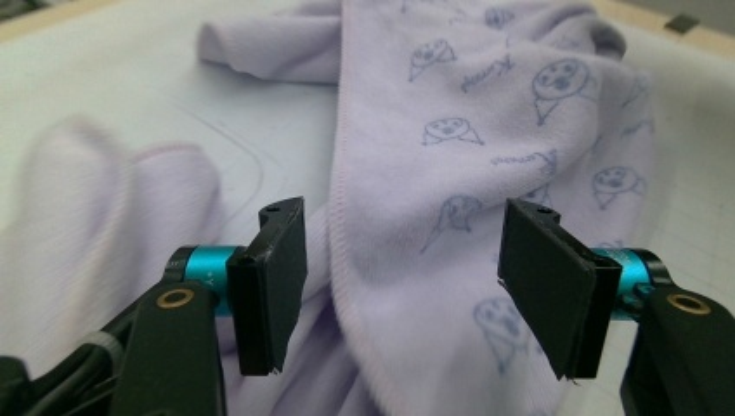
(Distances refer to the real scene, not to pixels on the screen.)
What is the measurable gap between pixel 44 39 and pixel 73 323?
25.2 cm

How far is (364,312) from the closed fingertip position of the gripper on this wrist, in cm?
3.2

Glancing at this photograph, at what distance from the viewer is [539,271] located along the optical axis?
0.284 feet

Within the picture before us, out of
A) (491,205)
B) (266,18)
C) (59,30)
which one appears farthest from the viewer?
(59,30)

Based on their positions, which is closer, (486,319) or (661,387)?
(661,387)

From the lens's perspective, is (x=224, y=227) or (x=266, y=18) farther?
(x=266, y=18)

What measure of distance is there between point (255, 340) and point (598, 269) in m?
0.067

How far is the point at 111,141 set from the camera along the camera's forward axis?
20.2 centimetres

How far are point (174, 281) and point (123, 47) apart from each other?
258 mm

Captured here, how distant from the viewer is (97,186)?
169mm

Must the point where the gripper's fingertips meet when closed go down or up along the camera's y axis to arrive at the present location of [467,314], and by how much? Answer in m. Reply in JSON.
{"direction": "down", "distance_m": 0.032}

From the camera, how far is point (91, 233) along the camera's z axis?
150 millimetres

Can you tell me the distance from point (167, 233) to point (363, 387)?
0.106 meters

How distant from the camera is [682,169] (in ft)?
0.737

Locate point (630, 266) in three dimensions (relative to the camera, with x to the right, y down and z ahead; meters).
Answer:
(0.054, 0.012, 0.076)

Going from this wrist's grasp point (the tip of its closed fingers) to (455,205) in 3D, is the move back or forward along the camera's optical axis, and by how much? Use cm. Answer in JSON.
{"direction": "forward", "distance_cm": 5.1}

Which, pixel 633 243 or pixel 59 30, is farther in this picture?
pixel 59 30

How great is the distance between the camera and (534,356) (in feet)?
0.432

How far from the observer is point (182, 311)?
63 mm

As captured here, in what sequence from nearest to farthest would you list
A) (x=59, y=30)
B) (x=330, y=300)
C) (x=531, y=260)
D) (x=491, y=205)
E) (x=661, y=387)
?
(x=661, y=387), (x=531, y=260), (x=330, y=300), (x=491, y=205), (x=59, y=30)

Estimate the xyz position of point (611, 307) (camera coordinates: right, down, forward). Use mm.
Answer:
(46, 19, 71)

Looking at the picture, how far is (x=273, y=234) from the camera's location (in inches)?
3.23

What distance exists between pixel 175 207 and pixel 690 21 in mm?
502

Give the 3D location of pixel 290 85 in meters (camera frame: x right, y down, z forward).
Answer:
(-0.051, -0.080, 0.247)

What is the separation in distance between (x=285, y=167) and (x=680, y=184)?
0.745 feet

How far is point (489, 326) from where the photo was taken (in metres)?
0.137

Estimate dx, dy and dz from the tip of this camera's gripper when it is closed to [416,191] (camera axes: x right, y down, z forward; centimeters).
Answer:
(1.2, -1.5, 5.0)
